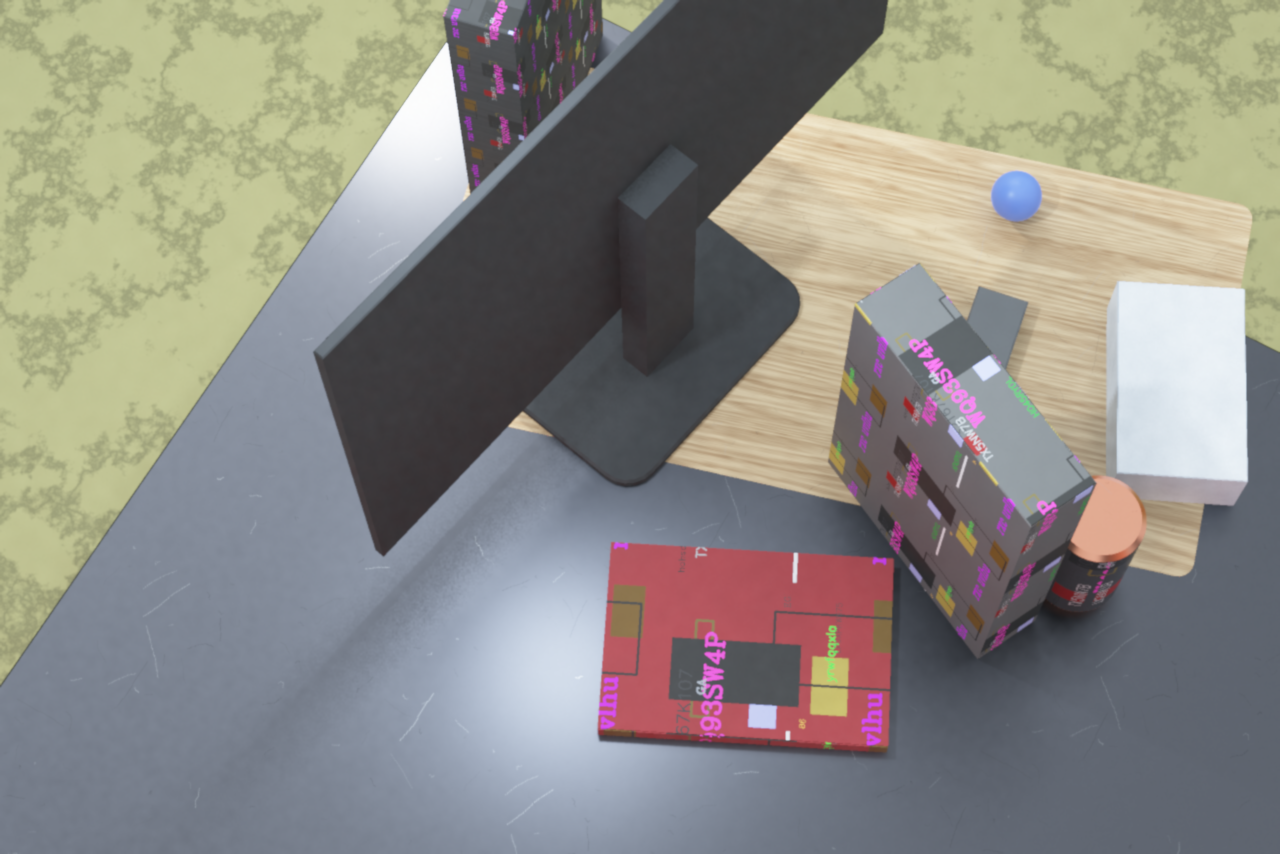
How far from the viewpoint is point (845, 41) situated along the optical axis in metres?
1.901

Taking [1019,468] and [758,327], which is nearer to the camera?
[1019,468]

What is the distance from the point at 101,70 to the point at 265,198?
25.7cm

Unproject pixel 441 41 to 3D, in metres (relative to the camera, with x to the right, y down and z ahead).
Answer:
(-0.228, -0.442, 2.882)

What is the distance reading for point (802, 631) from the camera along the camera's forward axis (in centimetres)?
187.0

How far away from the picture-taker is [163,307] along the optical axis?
275.7 cm

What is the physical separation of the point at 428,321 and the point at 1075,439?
1.965ft

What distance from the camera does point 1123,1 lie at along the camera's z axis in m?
2.895

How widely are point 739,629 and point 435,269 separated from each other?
1.525ft

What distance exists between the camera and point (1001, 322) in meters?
1.957

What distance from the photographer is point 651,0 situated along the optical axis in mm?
2900

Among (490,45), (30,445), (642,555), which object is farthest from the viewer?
(30,445)

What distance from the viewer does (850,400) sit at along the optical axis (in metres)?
1.795

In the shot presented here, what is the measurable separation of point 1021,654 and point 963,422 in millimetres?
308

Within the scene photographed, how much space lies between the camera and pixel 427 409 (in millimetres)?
1680

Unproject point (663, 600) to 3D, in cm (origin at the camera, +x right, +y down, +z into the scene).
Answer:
(1.8, 13.0, 188.0)

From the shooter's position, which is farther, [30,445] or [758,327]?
[30,445]
